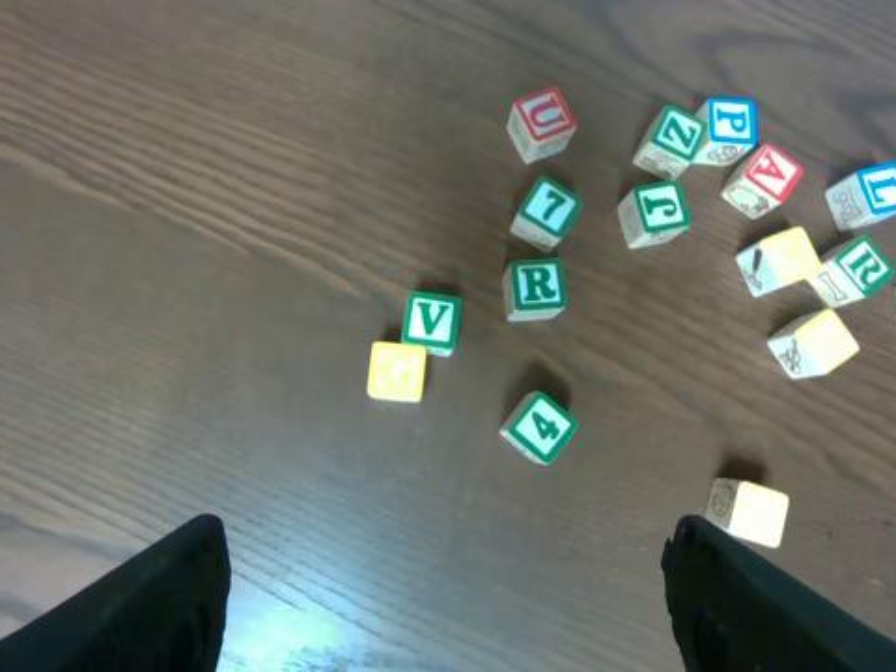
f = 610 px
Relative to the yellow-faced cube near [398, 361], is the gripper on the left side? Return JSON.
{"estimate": false}
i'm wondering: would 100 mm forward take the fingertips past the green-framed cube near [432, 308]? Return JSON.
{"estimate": false}
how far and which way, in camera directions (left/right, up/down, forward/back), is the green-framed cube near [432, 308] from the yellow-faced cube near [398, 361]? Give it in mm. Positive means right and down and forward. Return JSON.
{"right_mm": 19, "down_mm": -29, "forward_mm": 6}
